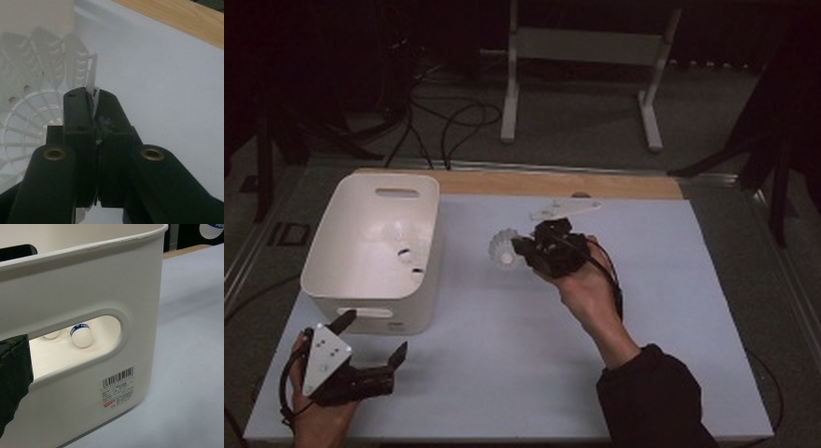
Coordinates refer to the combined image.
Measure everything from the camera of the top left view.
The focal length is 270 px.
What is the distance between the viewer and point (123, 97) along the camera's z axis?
315 mm

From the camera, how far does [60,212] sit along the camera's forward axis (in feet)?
0.174

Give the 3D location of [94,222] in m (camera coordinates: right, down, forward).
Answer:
(-0.017, 0.096, 0.241)

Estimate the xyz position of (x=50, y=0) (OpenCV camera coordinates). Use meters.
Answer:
(-0.059, -0.108, 0.250)

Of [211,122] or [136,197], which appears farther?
[211,122]

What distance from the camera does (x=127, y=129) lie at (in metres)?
0.081

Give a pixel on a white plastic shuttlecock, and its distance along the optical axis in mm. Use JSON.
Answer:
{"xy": [3, 115], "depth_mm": 150}

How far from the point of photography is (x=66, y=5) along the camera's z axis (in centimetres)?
27.7

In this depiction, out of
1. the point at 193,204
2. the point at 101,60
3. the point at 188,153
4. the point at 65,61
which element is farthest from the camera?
the point at 101,60

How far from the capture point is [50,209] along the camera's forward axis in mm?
53

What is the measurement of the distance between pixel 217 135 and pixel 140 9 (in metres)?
0.239

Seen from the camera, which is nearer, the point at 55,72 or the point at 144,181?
the point at 144,181

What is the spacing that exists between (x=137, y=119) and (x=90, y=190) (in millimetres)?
224

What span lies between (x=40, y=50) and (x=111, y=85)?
0.178 metres

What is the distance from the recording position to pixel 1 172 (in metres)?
0.144

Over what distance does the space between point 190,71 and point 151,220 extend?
29.9 cm

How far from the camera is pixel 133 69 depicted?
339 millimetres

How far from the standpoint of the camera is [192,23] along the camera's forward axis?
1.384 ft
